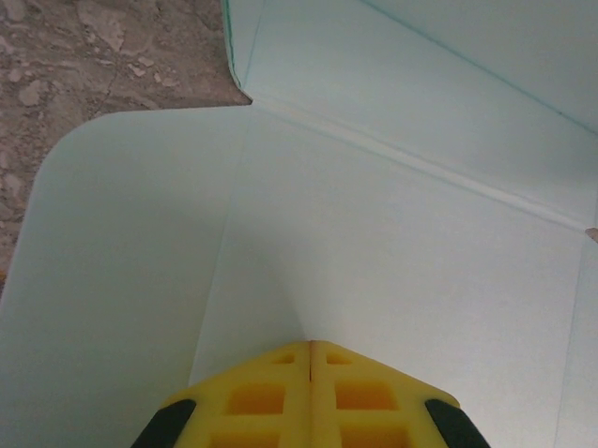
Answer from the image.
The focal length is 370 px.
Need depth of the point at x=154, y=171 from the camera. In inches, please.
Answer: 3.3 in
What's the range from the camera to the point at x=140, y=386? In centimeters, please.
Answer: 8.2 cm
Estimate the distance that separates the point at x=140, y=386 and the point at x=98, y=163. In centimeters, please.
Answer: 5.0 cm
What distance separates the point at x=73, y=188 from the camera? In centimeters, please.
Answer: 7.7 cm
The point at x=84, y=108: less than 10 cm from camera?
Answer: yes
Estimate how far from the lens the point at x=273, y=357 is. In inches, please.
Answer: 3.1 in
